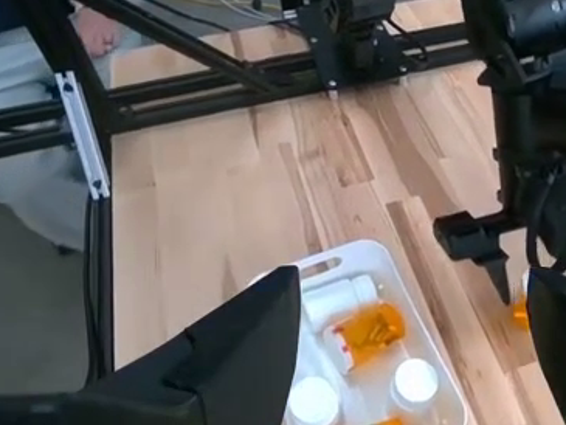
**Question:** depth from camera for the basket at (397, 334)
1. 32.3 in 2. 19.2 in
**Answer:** 2

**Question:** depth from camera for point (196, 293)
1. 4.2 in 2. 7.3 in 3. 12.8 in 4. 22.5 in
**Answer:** 4

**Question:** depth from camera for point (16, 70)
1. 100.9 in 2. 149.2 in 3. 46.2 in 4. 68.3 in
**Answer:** 3

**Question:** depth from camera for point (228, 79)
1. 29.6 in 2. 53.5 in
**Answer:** 1

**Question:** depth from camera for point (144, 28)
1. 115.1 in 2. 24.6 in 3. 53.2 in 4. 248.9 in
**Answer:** 2

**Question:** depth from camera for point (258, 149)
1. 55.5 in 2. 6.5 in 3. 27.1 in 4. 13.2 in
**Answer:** 3

